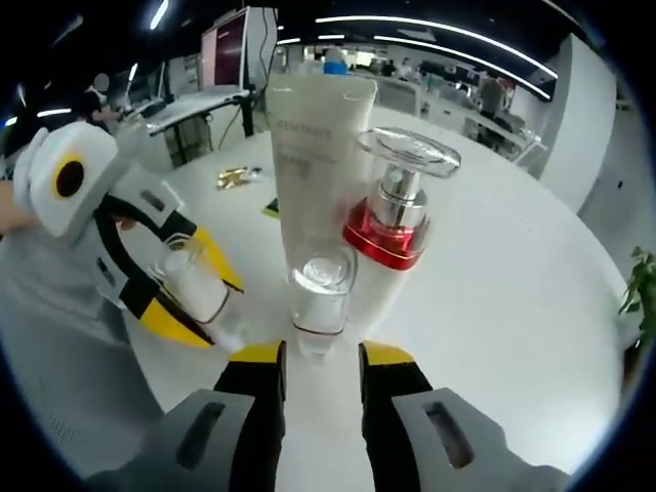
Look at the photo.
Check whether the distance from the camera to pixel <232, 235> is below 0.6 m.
Yep
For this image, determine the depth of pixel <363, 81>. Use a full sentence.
Pixel <363, 81> lies at roughly 6.3 cm from the camera.
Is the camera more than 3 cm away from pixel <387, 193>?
Yep
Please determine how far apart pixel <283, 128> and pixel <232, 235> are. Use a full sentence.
Pixel <232, 235> lies at a distance from pixel <283, 128> of about 20.4 cm.
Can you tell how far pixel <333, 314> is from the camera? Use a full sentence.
The estimated depth of pixel <333, 314> from the camera is 9.9 cm.
